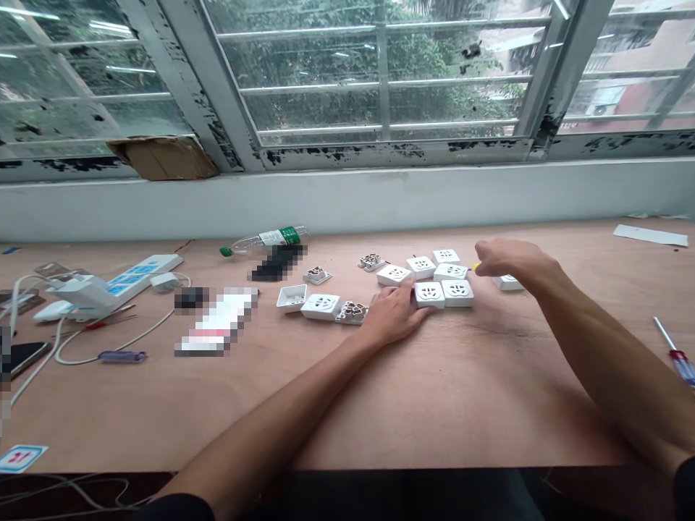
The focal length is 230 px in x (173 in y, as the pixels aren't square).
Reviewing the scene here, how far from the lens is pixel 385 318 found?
1.066 feet

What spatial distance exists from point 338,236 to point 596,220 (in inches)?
30.58

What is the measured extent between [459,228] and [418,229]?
0.416ft

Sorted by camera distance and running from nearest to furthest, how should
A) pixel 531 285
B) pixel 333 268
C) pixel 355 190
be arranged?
pixel 531 285 < pixel 333 268 < pixel 355 190

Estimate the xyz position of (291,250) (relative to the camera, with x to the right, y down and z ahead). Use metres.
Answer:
(-0.145, -0.037, 0.656)

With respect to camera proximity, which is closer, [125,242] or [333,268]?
[333,268]

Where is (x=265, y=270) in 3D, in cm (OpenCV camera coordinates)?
(-19.2, 3.1, 59.5)

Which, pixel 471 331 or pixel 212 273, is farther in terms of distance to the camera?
pixel 212 273

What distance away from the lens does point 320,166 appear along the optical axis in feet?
2.159

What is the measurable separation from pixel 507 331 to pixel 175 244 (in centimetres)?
92.3

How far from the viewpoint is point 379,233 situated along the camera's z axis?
27.20 inches

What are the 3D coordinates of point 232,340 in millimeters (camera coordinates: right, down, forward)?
(-190, 181, 426)

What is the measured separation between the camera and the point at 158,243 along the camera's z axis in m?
0.817

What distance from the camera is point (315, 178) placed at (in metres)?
0.620

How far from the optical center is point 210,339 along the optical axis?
42.4 centimetres

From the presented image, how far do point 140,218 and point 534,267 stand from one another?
1.002 m

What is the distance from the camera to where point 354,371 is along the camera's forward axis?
11.45 inches

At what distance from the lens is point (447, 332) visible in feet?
1.096

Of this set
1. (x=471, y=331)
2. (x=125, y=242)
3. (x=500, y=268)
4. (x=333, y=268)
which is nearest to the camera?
(x=500, y=268)

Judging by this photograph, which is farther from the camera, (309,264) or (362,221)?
(362,221)

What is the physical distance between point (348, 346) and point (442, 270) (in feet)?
0.843

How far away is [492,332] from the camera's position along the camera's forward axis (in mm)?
317

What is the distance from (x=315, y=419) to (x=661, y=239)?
2.830 ft
